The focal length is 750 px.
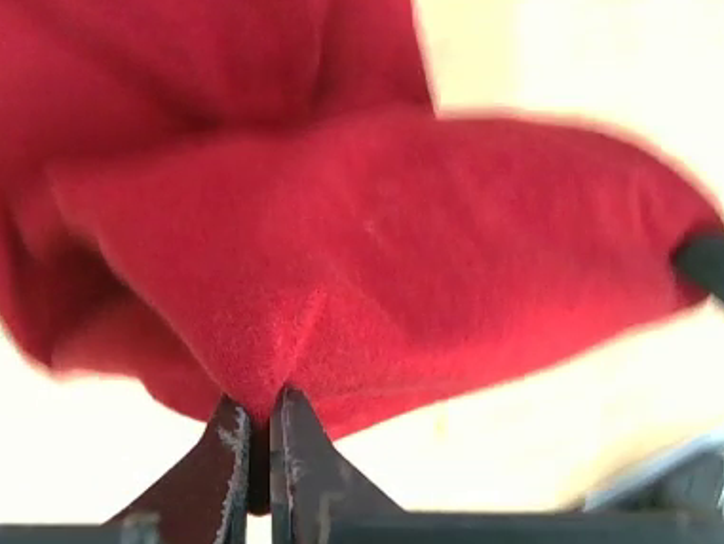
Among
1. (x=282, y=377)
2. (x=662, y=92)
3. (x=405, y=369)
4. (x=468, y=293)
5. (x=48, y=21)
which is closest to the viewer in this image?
(x=282, y=377)

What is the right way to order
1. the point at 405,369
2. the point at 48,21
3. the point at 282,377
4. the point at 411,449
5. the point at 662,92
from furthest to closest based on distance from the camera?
the point at 662,92 → the point at 411,449 → the point at 48,21 → the point at 405,369 → the point at 282,377

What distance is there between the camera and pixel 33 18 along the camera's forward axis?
251mm

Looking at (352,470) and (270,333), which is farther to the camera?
(270,333)

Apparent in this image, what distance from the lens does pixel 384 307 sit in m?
0.17

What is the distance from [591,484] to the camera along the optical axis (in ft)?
1.67

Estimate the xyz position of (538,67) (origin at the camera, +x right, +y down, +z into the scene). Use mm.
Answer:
(94, -110, 420)

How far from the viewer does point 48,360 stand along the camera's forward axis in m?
0.26

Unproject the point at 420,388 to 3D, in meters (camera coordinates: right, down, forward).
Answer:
(0.014, 0.027, 0.176)

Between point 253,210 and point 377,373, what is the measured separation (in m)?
0.05

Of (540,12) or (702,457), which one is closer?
(540,12)

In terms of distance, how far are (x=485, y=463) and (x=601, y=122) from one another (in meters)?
0.21

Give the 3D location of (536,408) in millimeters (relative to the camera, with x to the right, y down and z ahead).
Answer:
(105, 83, 461)

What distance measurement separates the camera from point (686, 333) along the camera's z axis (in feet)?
1.80

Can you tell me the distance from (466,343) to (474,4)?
0.832 ft

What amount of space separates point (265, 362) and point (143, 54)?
0.17 m

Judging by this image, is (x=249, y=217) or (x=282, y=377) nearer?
(x=282, y=377)

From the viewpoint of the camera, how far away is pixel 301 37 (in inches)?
12.19

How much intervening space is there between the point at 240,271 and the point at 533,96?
11.74 inches

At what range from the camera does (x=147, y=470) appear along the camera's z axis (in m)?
0.31

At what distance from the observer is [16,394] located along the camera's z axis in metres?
0.27

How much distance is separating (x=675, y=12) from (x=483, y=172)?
0.34 metres

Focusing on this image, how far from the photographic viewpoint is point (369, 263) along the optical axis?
0.18 meters
